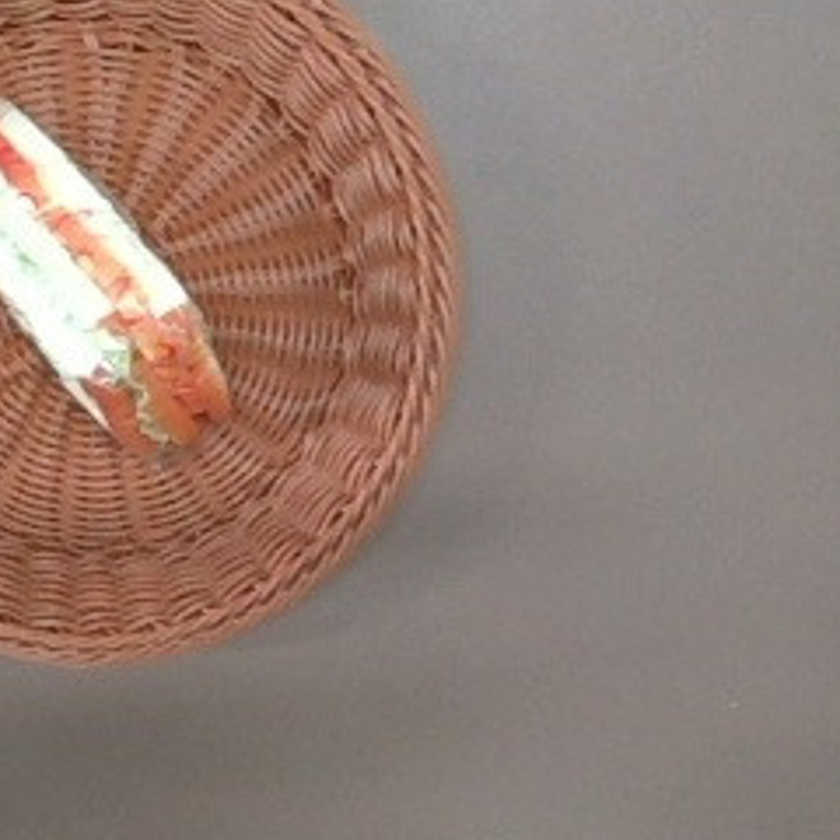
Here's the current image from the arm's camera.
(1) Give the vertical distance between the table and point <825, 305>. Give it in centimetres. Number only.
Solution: 0
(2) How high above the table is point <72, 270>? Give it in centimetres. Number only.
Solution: 11
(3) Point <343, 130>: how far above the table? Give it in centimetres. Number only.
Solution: 4
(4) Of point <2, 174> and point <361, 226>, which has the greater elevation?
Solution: point <2, 174>
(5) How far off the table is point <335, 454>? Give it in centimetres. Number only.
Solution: 3
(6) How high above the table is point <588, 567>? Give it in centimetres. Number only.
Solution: 0
